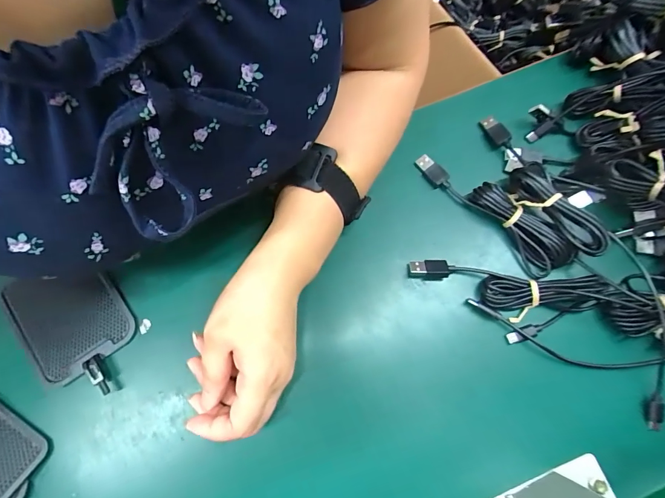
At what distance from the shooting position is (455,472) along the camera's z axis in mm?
313

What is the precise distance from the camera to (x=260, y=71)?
0.190 m

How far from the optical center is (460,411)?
319mm

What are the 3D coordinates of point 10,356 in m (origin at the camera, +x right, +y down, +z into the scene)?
(-0.250, 0.084, 0.302)

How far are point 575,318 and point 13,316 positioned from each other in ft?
1.435

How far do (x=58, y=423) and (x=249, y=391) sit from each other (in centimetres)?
16.5

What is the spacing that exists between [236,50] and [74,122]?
76 millimetres

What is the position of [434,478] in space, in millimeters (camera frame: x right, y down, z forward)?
(84, 189, 319)

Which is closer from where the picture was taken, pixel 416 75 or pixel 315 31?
pixel 315 31

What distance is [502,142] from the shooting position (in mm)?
345

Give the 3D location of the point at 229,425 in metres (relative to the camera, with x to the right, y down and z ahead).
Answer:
(-0.065, 0.112, 0.246)

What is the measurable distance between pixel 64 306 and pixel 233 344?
163mm

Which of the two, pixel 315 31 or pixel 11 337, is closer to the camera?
pixel 315 31

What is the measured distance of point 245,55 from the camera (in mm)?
183

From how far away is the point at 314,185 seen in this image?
28.0cm

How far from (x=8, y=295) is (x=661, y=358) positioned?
0.505 meters

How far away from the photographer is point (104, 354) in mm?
302

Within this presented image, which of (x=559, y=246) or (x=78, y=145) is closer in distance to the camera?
(x=78, y=145)

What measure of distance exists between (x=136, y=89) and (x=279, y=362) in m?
0.173

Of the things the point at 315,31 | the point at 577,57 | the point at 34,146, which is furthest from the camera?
the point at 577,57

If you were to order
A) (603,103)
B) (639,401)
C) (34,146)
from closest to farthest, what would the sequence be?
(34,146) → (639,401) → (603,103)

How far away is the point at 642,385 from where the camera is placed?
28.7cm

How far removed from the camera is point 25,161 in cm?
16.2
